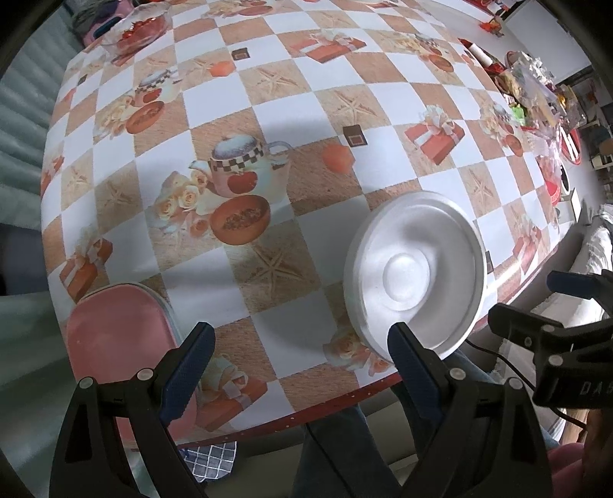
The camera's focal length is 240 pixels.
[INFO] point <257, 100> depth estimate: 7.8 in.
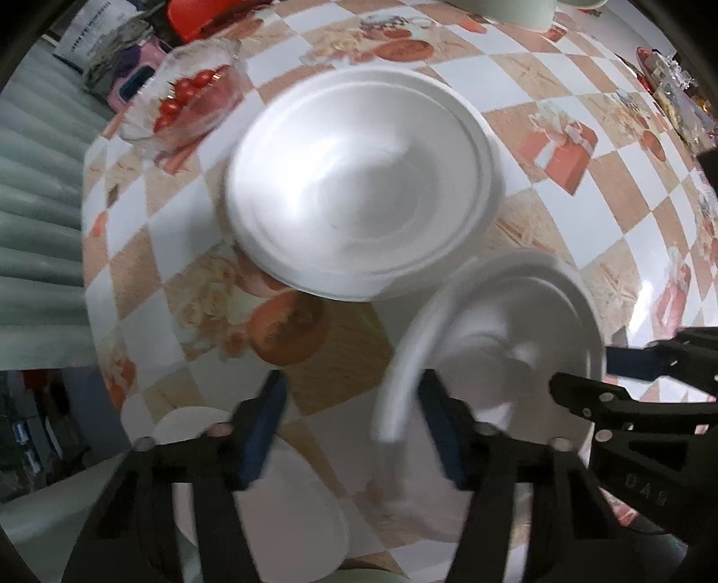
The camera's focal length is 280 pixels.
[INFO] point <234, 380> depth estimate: 5.9 in.
